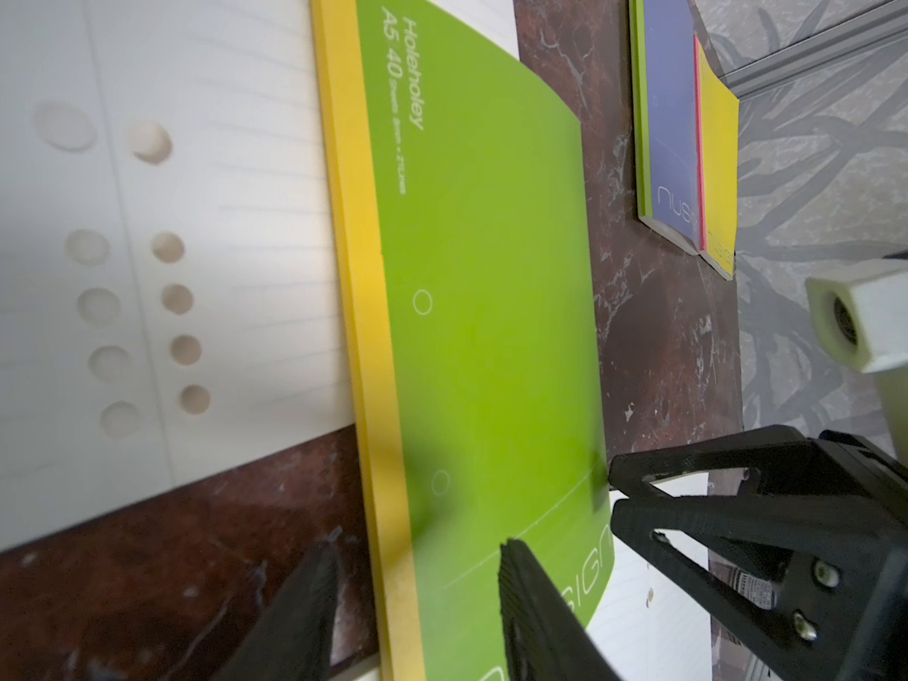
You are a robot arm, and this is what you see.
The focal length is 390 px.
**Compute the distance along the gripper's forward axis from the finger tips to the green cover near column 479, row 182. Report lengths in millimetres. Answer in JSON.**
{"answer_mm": 74}

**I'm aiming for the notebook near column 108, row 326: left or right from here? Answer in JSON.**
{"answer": "left"}

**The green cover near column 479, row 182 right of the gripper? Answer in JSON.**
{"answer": true}

